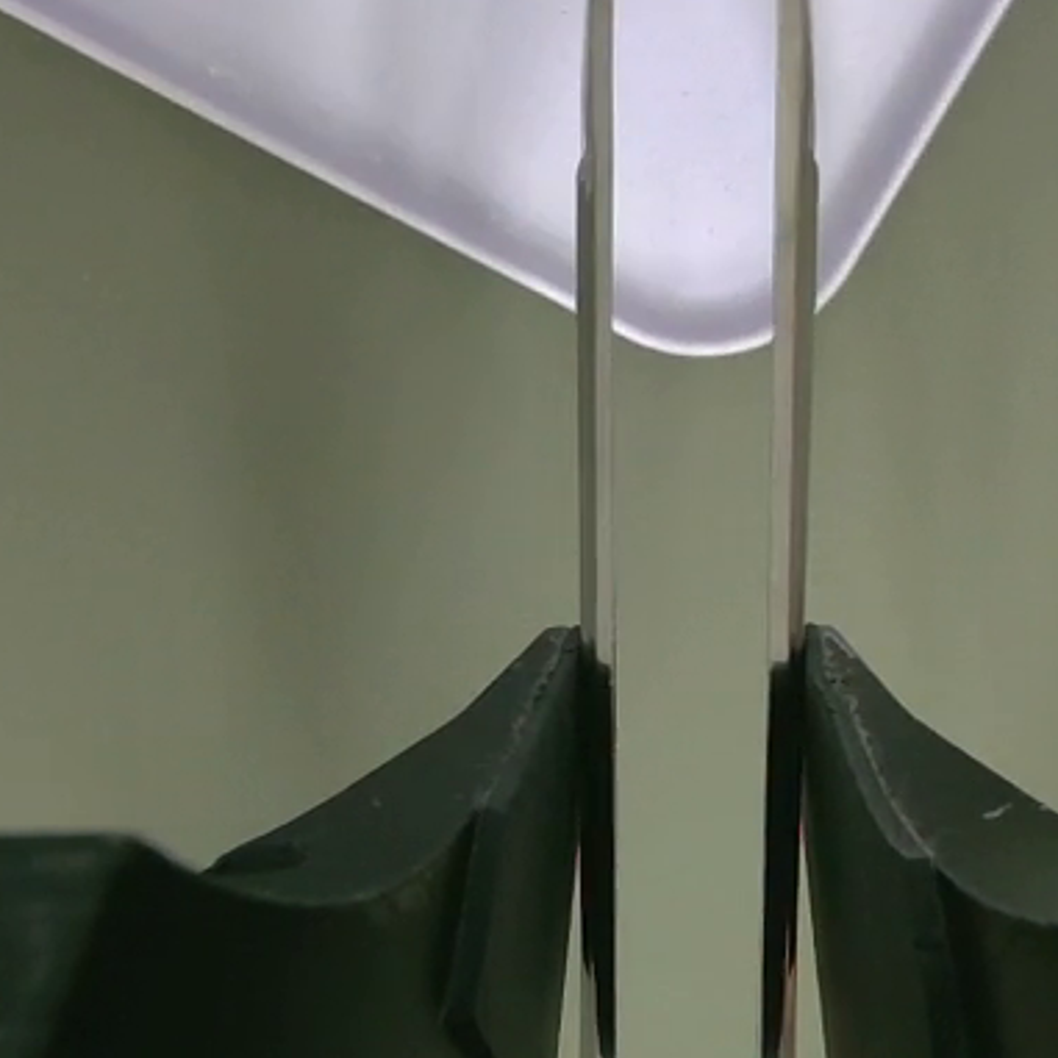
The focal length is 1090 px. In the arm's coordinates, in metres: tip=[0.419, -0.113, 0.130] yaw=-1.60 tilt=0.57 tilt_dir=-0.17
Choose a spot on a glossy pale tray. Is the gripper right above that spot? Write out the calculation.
Glossy pale tray: pixel (281, 15)
Spot straight below the gripper: (656, 456)
Offset right in the image ~ -0.073 m
Offset up in the image ~ 0.095 m
Image right, in the arm's axes = (cos(yaw), sin(yaw)) = (cos(-1.60), sin(-1.60)) = (-0.029, -1.000)
Image up, in the arm's axes = (-sin(yaw), cos(yaw)) = (1.000, -0.029)
Move = offset right * image right + offset up * image up = -0.073 * (-0.029, -1.000) + 0.095 * (1.000, -0.029) = (0.097, 0.070) m
Target = tip + move = (0.419, -0.113) + (0.097, 0.070) = (0.516, -0.043) m
Length of the move = sqrt(0.097**2 + 0.070**2) = 0.120 m
Lined up (within 0.02 m)? 0.120 >= 0.02, so no
